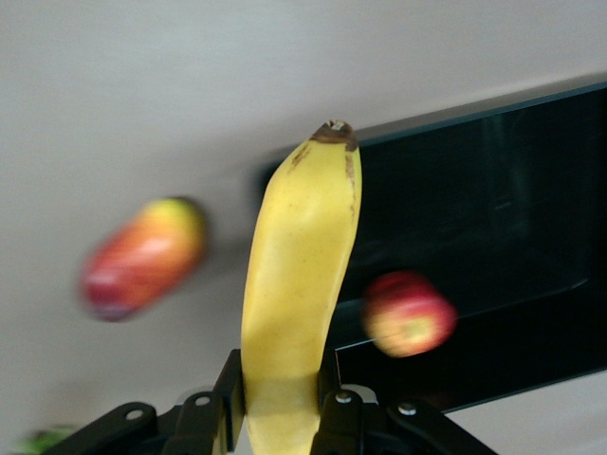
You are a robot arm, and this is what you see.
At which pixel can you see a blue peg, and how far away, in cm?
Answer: No blue peg in view
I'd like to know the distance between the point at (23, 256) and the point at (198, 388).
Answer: 21.3 centimetres
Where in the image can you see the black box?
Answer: (531, 312)
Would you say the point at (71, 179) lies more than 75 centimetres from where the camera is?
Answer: Nope
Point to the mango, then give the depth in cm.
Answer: (142, 259), 28.0 centimetres
